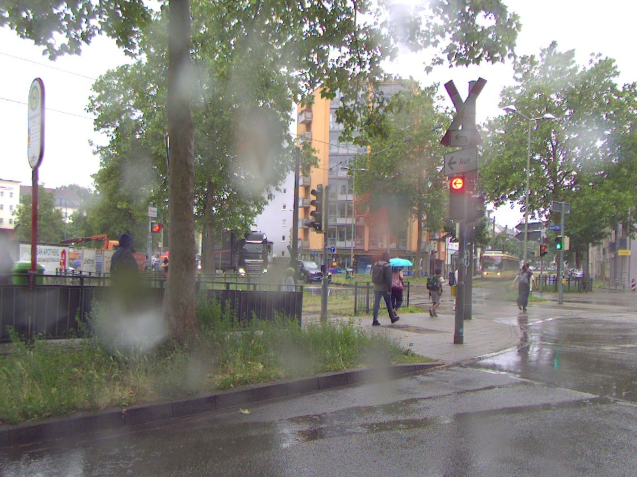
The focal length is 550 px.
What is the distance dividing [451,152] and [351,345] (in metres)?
4.70

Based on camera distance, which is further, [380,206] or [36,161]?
[380,206]

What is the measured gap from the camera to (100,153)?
84.2 ft

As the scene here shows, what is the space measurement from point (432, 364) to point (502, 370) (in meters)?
0.96

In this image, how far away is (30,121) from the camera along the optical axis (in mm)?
6929

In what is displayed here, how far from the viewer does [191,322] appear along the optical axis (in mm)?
6915

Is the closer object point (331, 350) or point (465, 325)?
point (331, 350)

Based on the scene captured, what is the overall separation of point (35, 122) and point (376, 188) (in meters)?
50.3

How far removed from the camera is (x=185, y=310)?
679 cm

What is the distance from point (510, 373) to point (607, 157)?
134 ft

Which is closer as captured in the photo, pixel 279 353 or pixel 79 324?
pixel 79 324

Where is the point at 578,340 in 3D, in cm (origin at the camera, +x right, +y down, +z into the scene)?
(500, 193, 1127)

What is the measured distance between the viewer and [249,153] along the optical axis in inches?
1072

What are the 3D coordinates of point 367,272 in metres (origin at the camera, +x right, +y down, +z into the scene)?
(1.19, 0.82, 13.95)

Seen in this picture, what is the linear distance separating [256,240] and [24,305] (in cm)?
3922

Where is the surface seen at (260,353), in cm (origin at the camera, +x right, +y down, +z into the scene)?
(-76, 146, 712)

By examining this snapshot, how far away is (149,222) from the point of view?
6730 millimetres

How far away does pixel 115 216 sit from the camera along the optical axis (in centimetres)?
5348

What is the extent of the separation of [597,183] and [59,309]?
120ft

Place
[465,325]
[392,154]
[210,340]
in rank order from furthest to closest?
[392,154] > [465,325] > [210,340]

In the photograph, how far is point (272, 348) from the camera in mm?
7576

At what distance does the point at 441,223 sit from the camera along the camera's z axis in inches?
446

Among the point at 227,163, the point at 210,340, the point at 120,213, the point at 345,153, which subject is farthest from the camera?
the point at 345,153
